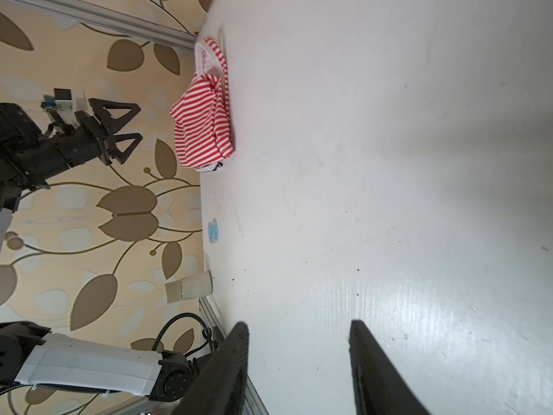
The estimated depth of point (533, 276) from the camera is 9.9cm.
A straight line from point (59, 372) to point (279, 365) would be 37.5cm long.
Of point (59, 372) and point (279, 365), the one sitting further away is point (59, 372).
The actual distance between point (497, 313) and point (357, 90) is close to 16.5cm.
